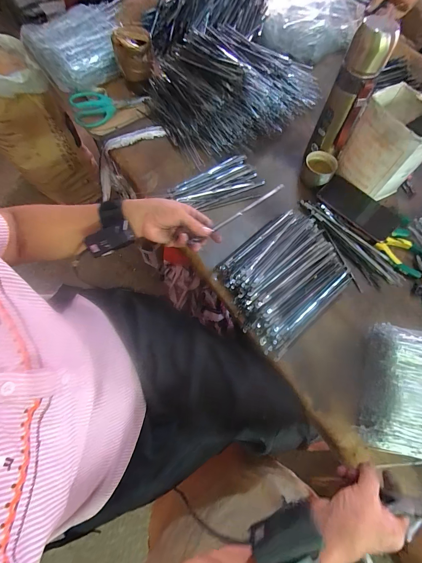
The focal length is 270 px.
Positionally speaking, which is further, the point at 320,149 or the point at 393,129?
the point at 320,149

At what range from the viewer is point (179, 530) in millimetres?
568

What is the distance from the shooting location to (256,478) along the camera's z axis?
1.784ft

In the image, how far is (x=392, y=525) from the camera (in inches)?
11.72

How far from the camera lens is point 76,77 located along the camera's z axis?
0.612 m

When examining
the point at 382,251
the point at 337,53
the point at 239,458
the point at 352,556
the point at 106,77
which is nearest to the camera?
the point at 352,556

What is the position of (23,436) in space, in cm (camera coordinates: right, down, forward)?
(-15.4, 12.7, 22.6)

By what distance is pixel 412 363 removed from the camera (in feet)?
1.208

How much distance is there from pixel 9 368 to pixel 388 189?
25.86 inches

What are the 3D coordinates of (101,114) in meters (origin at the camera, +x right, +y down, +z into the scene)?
(-0.252, -0.383, 0.630)

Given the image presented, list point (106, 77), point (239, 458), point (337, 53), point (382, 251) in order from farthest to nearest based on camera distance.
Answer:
1. point (337, 53)
2. point (106, 77)
3. point (239, 458)
4. point (382, 251)

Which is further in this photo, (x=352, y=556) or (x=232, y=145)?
(x=232, y=145)

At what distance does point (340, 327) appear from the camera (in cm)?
46.8

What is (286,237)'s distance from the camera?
19.67 inches

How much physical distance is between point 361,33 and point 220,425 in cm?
60.7

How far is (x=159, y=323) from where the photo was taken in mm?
446

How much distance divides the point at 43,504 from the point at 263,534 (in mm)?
206

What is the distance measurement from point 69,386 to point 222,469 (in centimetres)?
43.5

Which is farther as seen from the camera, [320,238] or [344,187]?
[344,187]

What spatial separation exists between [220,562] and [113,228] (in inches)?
15.90

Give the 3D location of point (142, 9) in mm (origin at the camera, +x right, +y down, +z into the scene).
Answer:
(-185, -735, 744)

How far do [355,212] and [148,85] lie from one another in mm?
538

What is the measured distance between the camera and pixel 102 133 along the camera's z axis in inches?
24.20
